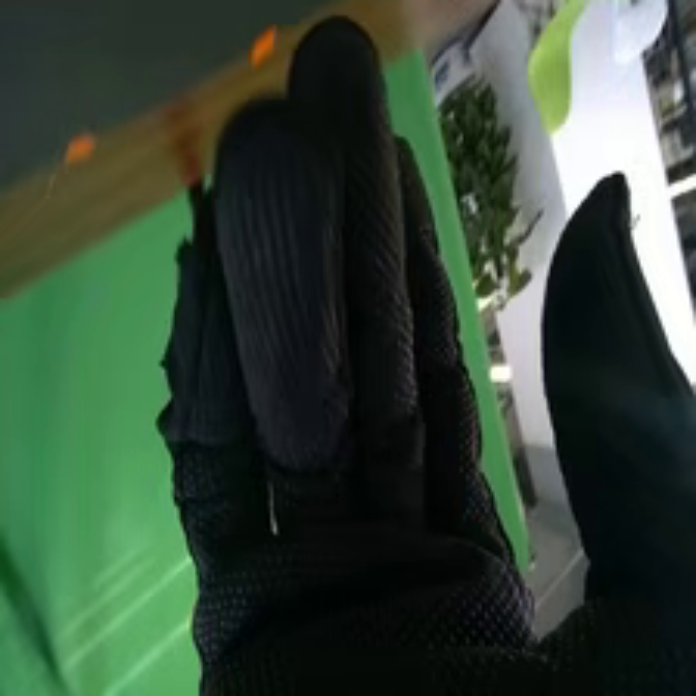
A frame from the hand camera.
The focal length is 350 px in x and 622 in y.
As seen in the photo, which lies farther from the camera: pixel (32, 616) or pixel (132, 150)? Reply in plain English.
Pixel (32, 616) sits farther back.
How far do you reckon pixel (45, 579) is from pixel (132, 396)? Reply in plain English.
roughly 39.5 centimetres
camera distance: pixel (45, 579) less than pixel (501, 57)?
Yes.
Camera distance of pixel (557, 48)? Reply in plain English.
251.4 centimetres or so.
